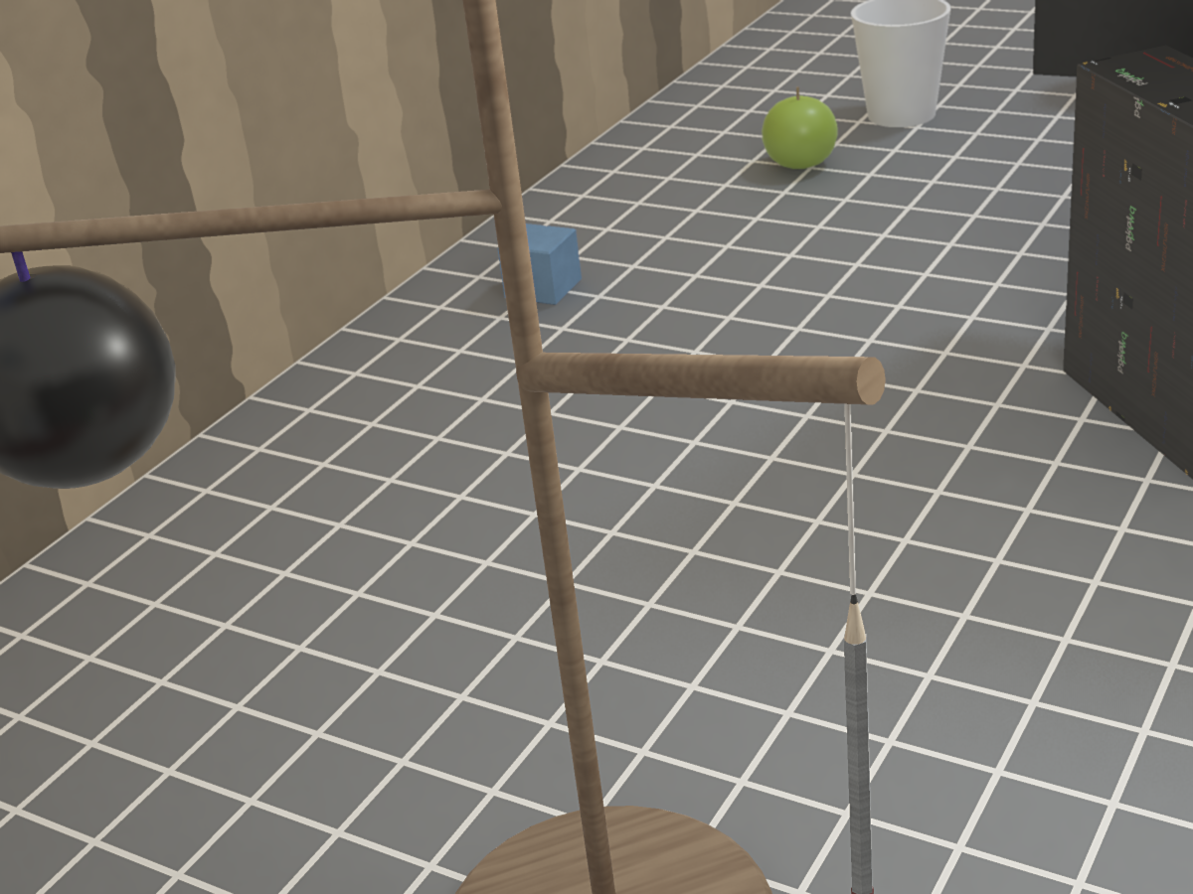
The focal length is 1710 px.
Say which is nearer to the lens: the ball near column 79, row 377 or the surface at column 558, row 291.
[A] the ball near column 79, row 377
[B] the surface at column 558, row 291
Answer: A
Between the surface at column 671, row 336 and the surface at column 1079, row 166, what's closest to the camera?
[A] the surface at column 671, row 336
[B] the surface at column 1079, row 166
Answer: B
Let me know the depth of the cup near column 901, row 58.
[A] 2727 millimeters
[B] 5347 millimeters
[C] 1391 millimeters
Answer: C
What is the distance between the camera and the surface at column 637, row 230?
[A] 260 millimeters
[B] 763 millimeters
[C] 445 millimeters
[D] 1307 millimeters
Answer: D
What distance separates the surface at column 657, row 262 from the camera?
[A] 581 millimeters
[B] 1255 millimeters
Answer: B
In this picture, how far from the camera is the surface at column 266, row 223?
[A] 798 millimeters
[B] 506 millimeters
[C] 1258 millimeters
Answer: B
